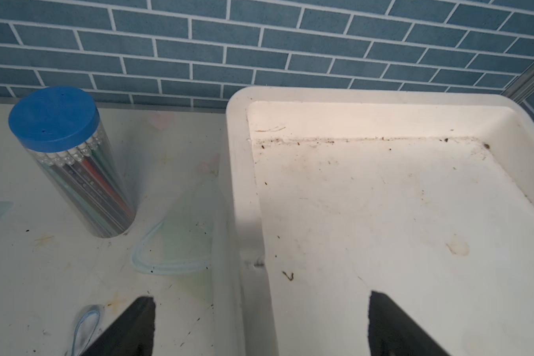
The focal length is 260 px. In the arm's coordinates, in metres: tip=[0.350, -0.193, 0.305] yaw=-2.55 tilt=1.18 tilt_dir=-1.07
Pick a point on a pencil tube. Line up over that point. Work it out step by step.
Pencil tube: at (73, 161)
Where the gripper would land: (244, 317)
Offset right in the image ≈ -0.155 m
Offset up in the image ≈ 0.132 m
Image right, in the arm's axes = (cos(yaw), sin(yaw)) = (cos(-2.55), sin(-2.55)) = (-0.830, -0.558)
Image up, in the arm's axes = (-sin(yaw), cos(yaw)) = (0.558, -0.830)
Move = offset right × image right + offset up × image up = -0.155 × (-0.830, -0.558) + 0.132 × (0.558, -0.830) = (0.202, -0.023) m
Target = tip + move = (0.350, -0.193) + (0.202, -0.023) = (0.552, -0.216) m
Length of the move = √(0.202² + (-0.023)²) = 0.203 m
Lined up already (within 0.02 m)? 0.203 ≥ 0.02, so no
